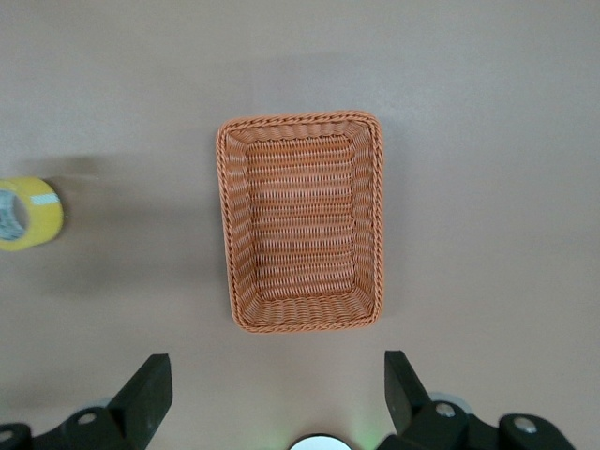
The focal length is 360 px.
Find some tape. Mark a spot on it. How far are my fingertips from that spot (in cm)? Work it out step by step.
Where the fingertips would meet: at (278, 358), depth: about 16.4 cm
Tape: at (28, 192), depth: about 55.4 cm
Ahead = object depth - fingertip depth = 55.4 - 16.4 = 39.0 cm
Right of the fingertips: about -41.1 cm
Down from the fingertips: about -11.2 cm
Total distance = sqrt(ahead^2 + right^2 + down^2) = sqrt(39.0^2 + (-41.1)^2 + (-11.2)^2) = 57.8 cm
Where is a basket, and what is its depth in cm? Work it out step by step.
Pixel: (301, 175)
Edges: (297, 114), (311, 329)
Size in pixels = sqrt((311 - 297)^2 + (329 - 114)^2) = 215 px
Real size: about 33.9 cm
Depth = focal length * real size / size in pixels = 360 * 33.9 / 215 = 56.8 cm
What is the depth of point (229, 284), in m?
0.579
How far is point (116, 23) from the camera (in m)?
0.556
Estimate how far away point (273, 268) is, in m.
0.631
